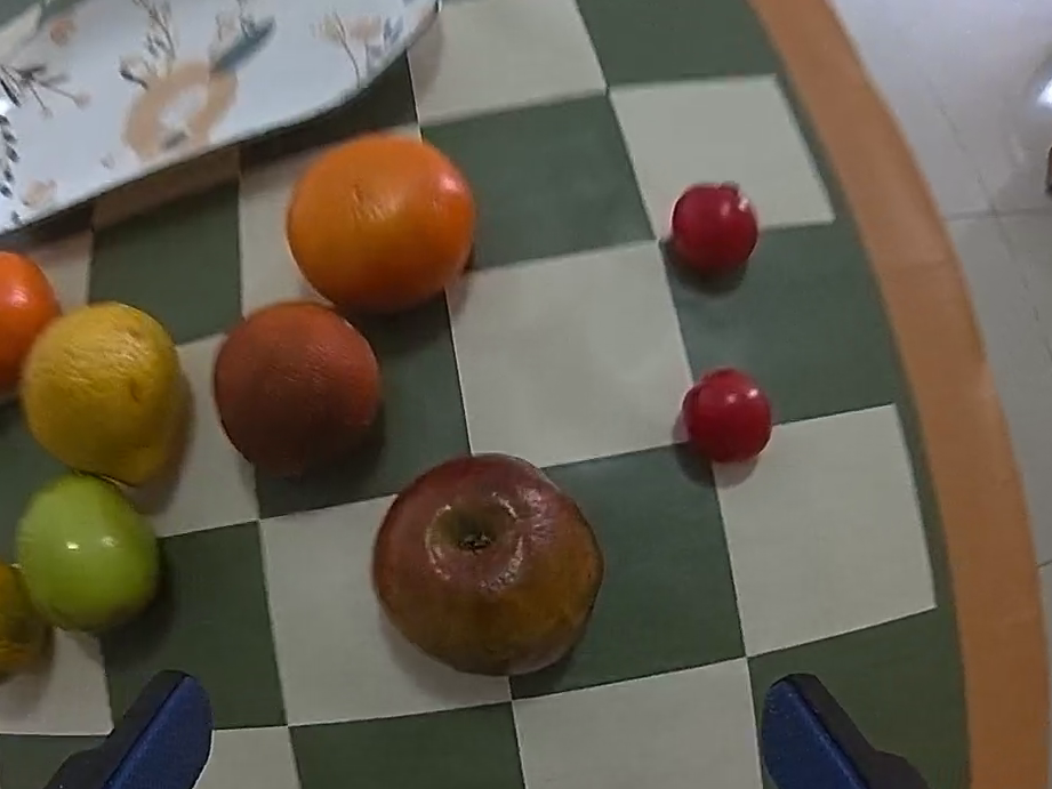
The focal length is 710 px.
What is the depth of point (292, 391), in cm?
20.1
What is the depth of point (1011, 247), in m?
0.91
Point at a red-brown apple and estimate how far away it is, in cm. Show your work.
Pixel: (486, 563)
Edge pixels: (395, 505), (585, 631)
Size in the image = √((585 − 395)² + (631 − 505)²) = 228 px
True size ≈ 6.1 cm
Depth = focal length × true size / size in the image = 710 × 6.1 / 228 = 19.0 cm
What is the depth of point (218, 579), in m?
0.24
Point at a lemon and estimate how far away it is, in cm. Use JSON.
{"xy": [102, 389], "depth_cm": 20.4}
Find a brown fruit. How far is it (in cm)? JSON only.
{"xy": [297, 387], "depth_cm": 20.1}
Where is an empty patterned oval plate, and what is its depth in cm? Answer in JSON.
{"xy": [192, 59], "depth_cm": 27.8}
